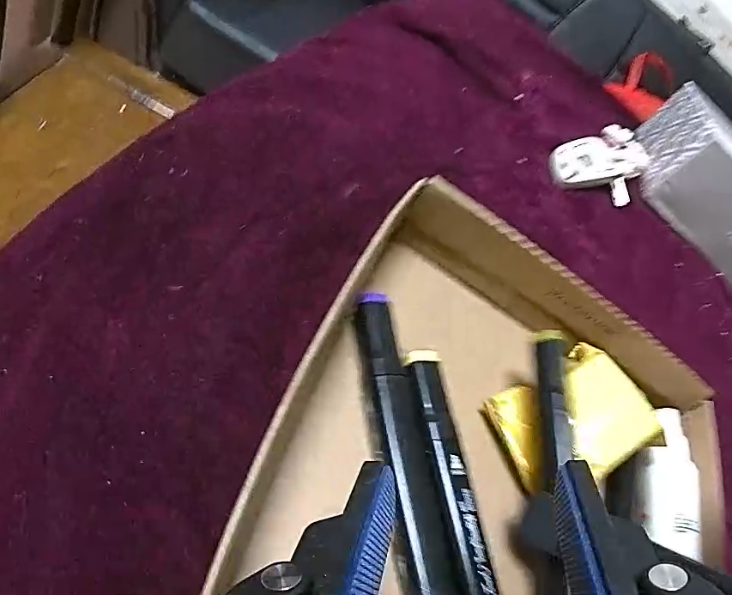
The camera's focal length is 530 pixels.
Query: Let me know the depth of the spot at (698, 273).
Result: about 41.4 centimetres
Query: is the spot at (471, 227) closer than 36 centimetres to the camera
Yes or no?
Result: yes
Query: the depth at the spot at (151, 168)?
Result: about 18.9 centimetres
